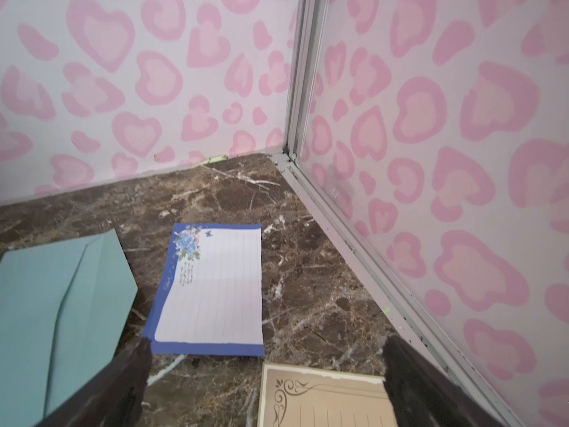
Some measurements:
Which one is deeper in the image, the point at x=439, y=166 or the point at x=360, y=115?
the point at x=360, y=115

Distance between the point at x=360, y=115 and the point at x=439, y=166 please
approximately 13.9 cm

In terms of depth, which comes first from the camera: the point at x=0, y=407 or the point at x=485, y=321?
the point at x=0, y=407

At what distance from the camera does the point at x=9, y=172 appear?
approximately 32.9 cm

How far does the camera sit from the point at x=72, y=241?
approximately 29.4 cm

